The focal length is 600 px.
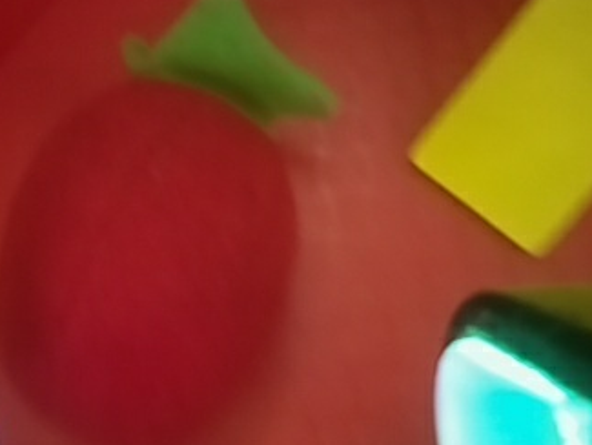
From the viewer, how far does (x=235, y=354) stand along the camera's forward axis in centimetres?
11.2

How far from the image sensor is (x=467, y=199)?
4.72 inches

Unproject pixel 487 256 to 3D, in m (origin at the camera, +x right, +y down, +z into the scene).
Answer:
(0.037, 0.007, 0.122)

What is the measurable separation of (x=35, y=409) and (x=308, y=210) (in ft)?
0.212

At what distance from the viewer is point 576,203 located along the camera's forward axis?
116 mm

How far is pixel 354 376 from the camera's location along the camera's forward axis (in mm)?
117

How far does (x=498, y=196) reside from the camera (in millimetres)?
119

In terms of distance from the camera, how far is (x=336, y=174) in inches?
4.79

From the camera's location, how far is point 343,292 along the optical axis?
11.9cm

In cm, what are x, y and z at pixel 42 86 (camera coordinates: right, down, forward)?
(-5.3, -2.8, 11.9)

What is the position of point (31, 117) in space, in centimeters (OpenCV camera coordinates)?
(-5.4, -2.1, 11.8)

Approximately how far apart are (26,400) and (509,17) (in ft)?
0.411

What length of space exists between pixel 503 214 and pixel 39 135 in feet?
0.307

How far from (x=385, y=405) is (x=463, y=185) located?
0.145 feet

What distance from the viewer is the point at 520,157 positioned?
0.117 meters

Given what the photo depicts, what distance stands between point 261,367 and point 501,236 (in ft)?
0.175

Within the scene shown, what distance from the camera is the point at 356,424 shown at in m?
0.116

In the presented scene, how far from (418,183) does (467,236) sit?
14 mm
